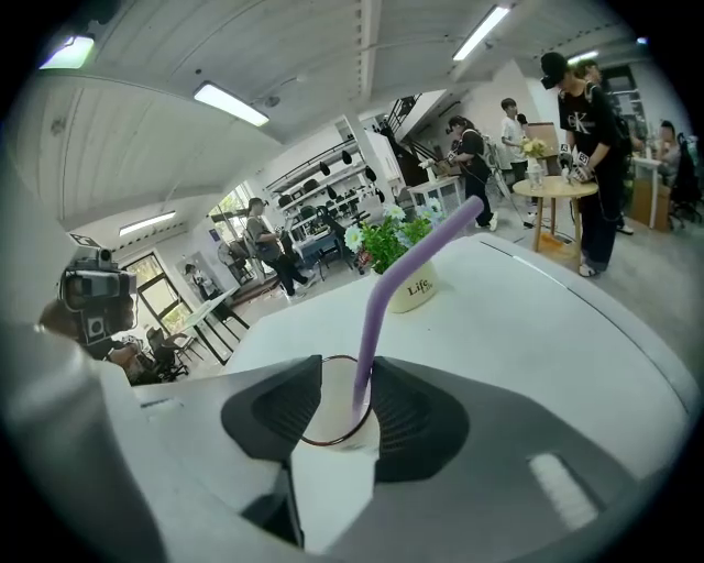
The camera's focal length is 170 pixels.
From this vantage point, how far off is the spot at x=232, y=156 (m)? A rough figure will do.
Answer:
Roughly 2.38m from the viewpoint.
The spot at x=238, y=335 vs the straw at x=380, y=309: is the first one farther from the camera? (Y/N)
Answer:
Y
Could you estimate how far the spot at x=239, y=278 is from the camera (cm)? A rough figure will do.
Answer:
The spot at x=239, y=278 sits about 507cm away.
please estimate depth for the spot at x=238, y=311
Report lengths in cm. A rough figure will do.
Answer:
371cm, roughly.
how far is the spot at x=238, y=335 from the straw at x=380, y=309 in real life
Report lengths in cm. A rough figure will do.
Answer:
Around 339cm.
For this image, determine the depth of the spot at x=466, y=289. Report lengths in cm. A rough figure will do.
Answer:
Approximately 26cm.
